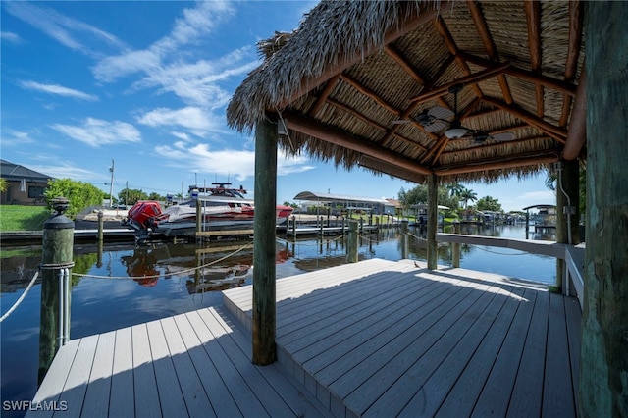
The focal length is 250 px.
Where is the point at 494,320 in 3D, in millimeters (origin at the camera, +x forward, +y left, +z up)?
(2908, -2124, -1314)

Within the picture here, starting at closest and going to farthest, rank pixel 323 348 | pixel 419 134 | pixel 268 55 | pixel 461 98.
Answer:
pixel 323 348
pixel 268 55
pixel 461 98
pixel 419 134

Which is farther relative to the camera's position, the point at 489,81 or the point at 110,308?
the point at 110,308

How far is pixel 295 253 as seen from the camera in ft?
37.2

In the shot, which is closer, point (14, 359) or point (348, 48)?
point (348, 48)

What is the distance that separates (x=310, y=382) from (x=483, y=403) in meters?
1.20

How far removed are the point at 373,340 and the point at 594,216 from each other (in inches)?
82.4

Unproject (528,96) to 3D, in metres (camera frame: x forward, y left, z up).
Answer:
(3.02, -2.63, 1.38)

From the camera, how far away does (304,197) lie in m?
16.9

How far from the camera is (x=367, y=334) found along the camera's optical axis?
8.35 ft

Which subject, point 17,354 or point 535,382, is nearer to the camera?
point 535,382

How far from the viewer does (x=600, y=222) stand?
0.75 meters

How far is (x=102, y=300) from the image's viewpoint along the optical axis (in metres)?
5.01

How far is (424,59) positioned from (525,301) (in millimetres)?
3595

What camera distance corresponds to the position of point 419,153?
497 centimetres

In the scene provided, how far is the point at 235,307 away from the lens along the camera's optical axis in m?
3.22

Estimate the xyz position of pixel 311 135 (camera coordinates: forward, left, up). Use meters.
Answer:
(3.12, 0.03, 0.92)

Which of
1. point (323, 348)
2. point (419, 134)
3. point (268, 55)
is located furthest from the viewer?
point (419, 134)

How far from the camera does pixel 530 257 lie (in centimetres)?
1055

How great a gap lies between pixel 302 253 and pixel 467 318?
8806 mm

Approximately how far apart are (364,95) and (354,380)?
3.00m

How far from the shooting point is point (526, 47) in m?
2.21

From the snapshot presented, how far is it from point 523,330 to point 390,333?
1489mm
